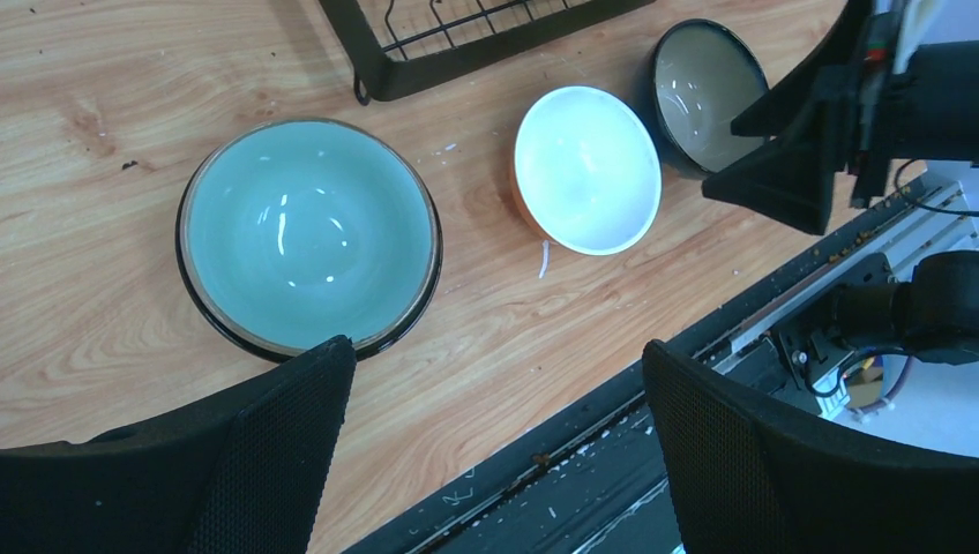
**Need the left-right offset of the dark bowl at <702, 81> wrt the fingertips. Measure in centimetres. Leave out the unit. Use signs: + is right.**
16

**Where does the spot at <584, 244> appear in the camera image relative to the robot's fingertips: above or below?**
above

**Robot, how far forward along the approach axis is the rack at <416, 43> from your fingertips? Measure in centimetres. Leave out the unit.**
27

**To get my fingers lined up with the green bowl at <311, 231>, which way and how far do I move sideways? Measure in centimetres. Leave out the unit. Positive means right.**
-11

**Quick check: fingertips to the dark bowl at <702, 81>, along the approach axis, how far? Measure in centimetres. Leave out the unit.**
31

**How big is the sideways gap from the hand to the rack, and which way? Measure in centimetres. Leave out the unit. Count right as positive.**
-6

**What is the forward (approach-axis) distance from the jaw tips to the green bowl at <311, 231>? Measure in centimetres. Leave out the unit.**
12

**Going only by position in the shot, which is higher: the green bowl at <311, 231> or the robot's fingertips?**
the green bowl at <311, 231>

